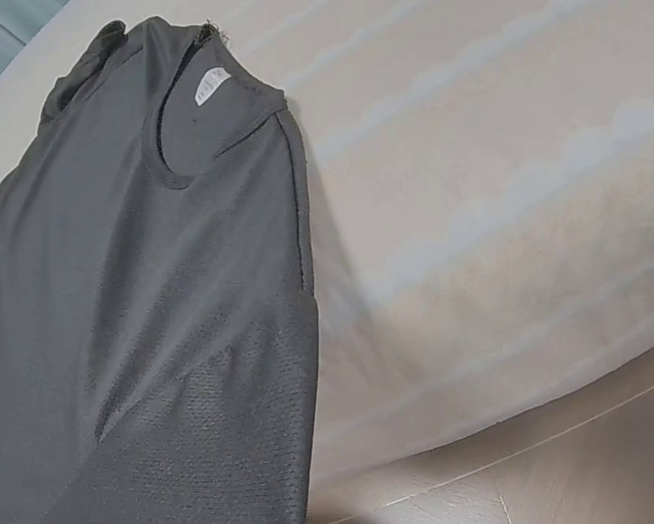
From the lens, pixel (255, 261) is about eighteen centimetres away.
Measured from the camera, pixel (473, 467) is forty-seven centimetres away.
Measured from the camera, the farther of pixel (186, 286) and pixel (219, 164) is pixel (219, 164).
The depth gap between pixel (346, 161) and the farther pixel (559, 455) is twenty-four centimetres.
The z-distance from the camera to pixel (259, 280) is seventeen centimetres.
